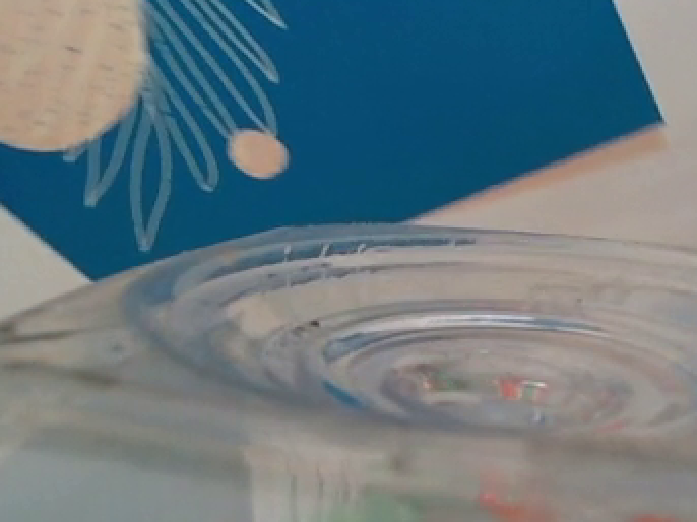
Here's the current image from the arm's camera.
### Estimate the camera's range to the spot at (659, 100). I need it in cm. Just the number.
43.2

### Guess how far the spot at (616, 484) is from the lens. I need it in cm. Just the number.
15.5

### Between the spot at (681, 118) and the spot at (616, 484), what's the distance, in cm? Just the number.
33.7

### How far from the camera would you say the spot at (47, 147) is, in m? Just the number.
0.535

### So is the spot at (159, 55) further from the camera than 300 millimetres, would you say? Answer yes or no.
yes

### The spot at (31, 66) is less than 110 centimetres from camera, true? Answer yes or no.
yes

